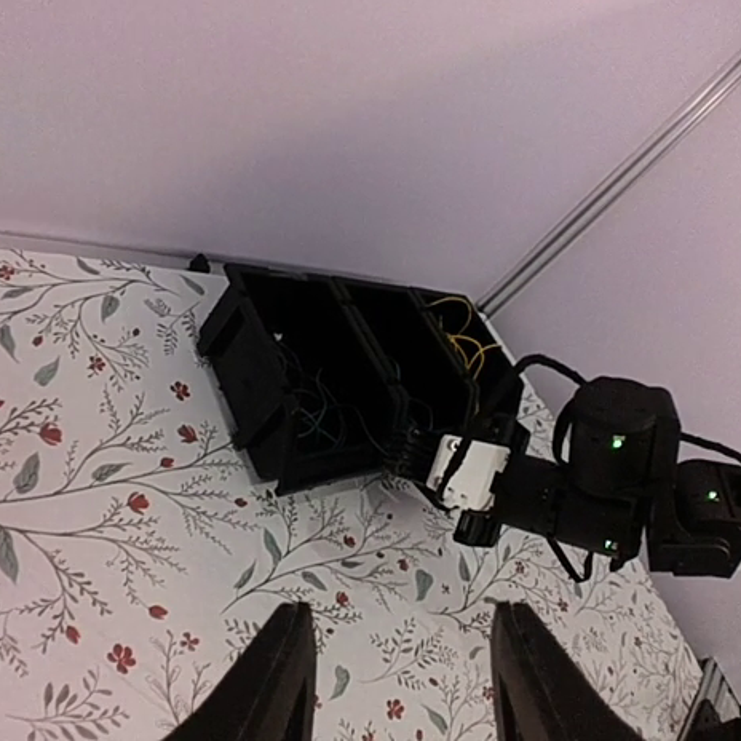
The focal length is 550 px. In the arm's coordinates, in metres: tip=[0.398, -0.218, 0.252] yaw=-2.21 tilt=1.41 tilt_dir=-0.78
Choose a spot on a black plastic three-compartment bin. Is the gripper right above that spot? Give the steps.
Black plastic three-compartment bin: pixel (331, 366)
Going straight down, the gripper lands at: (105, 733)
Offset right in the picture ≈ 0.081 m
Offset up in the picture ≈ 0.324 m
Picture right, in the arm's axes = (cos(yaw), sin(yaw)) = (cos(-2.21), sin(-2.21)) = (-0.597, -0.803)
Picture up, in the arm's axes = (-sin(yaw), cos(yaw)) = (0.803, -0.597)
Move = offset right × picture right + offset up × picture up = 0.081 × (-0.597, -0.803) + 0.324 × (0.803, -0.597) = (0.212, -0.258) m
New position = tip + move = (0.398, -0.218) + (0.212, -0.258) = (0.610, -0.476) m
Distance to move = √(0.212² + (-0.258)²) = 0.334 m
Lined up (within 0.02 m)? 0.334 ≥ 0.02, so no
